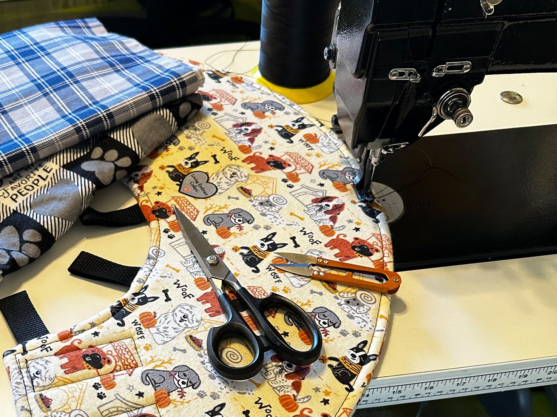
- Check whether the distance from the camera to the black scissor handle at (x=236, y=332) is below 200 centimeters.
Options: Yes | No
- Yes
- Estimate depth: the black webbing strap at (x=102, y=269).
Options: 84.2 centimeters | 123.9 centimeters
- 84.2 centimeters
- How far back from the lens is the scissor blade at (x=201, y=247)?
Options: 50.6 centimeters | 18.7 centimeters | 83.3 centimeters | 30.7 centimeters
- 83.3 centimeters
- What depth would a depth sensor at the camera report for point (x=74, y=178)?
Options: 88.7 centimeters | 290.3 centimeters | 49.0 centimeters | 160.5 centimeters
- 88.7 centimeters
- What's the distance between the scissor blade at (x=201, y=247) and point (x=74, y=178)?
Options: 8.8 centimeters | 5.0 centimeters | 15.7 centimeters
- 15.7 centimeters
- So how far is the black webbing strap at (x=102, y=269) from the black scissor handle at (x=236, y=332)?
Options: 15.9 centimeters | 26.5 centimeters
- 15.9 centimeters
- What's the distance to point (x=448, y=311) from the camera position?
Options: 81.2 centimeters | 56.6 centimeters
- 81.2 centimeters
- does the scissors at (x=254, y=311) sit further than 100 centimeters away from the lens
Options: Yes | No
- No
